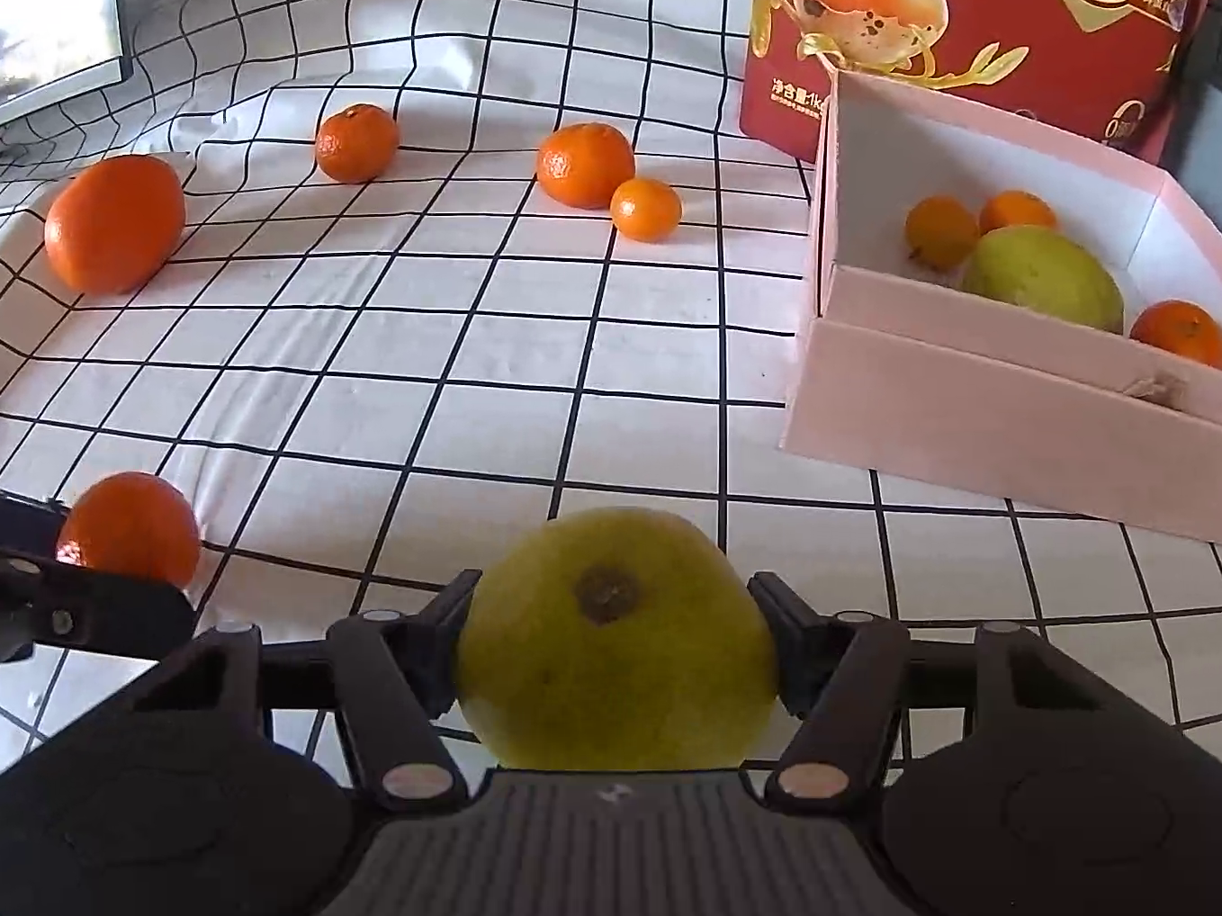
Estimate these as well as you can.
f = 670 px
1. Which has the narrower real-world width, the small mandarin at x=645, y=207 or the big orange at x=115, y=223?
The small mandarin.
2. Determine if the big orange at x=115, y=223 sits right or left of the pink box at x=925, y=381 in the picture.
Left.
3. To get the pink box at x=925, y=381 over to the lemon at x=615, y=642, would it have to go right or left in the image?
Left.
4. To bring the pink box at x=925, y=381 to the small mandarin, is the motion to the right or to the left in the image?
Left.
